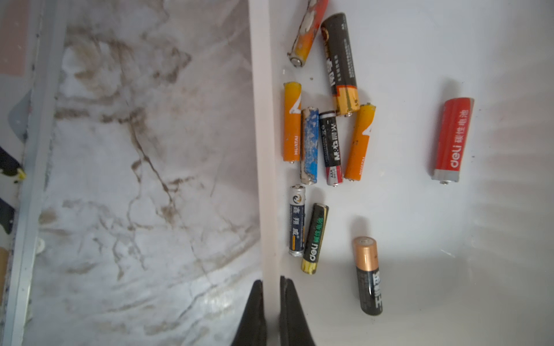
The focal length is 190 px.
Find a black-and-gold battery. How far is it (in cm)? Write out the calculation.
Pixel: (312, 249)
Edge pixels: (307, 273), (321, 203)
Size in the image = √((321 − 307)² + (273 − 203)²) = 71 px
Real size ≈ 4.8 cm
Depth = focal length × real size / size in the image = 190 × 4.8 / 71 = 12.8 cm
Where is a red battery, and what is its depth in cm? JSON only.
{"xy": [458, 107], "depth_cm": 12.3}
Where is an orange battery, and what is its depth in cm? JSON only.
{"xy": [366, 113], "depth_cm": 12.3}
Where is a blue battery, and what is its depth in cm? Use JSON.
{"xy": [310, 113], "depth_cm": 12.2}
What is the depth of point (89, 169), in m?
0.130
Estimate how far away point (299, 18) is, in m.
0.120
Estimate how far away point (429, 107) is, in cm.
13.1
